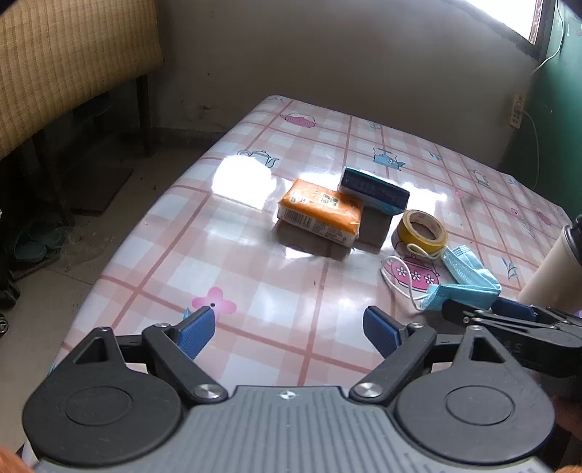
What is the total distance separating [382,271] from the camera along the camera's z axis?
238 millimetres

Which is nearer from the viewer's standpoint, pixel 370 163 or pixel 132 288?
pixel 132 288

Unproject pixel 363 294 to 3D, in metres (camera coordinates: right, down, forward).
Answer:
(0.060, 0.038, 0.217)

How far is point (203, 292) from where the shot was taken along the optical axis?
0.617ft

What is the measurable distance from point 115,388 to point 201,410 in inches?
1.01

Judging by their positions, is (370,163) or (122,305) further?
(370,163)

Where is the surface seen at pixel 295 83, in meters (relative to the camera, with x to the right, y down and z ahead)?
(0.021, -0.637, 0.911)

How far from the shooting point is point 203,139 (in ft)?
3.60

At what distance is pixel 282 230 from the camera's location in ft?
0.81

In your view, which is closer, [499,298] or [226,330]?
[226,330]

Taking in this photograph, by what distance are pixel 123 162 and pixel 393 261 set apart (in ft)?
3.85

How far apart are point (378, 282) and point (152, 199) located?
882 millimetres

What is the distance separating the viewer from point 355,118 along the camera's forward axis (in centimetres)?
50.4

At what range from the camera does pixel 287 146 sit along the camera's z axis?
1.188 ft

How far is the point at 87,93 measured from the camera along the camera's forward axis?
0.49 meters

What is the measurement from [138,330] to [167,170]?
3.278ft

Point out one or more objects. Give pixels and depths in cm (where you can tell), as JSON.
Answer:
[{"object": "blue tissue pack", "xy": [373, 191], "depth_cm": 25.4}, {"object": "orange tissue pack", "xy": [320, 213], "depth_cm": 23.6}, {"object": "woven bench", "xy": [55, 66]}]

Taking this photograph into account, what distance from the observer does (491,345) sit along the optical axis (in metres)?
0.07
